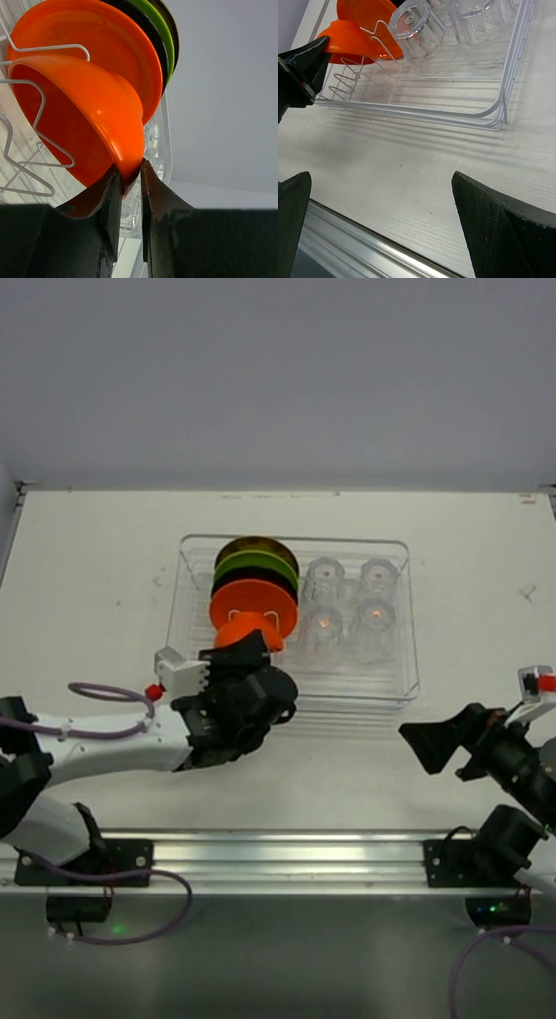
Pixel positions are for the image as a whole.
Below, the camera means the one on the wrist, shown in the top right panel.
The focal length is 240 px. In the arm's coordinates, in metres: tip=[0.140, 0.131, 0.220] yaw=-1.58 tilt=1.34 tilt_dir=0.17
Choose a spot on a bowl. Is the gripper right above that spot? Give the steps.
Bowl: at (341, 42)
Where the gripper would land: (481, 206)
Offset right in the picture ≈ -0.120 m
Offset up in the picture ≈ 0.227 m
Picture right, in the arm's axes = (cos(yaw), sin(yaw)) = (cos(-1.58), sin(-1.58)) = (-0.009, -1.000)
Picture up, in the arm's axes = (-sin(yaw), cos(yaw)) = (1.000, -0.009)
Move = offset right × picture right + offset up × picture up = -0.120 × (-0.009, -1.000) + 0.227 × (1.000, -0.009) = (0.228, 0.118) m
Target = tip + move = (0.140, 0.131) + (0.228, 0.118) = (0.368, 0.249) m
Length of the move = √(0.228² + 0.118²) = 0.257 m
Lined up (within 0.02 m)? 0.257 ≥ 0.02, so no
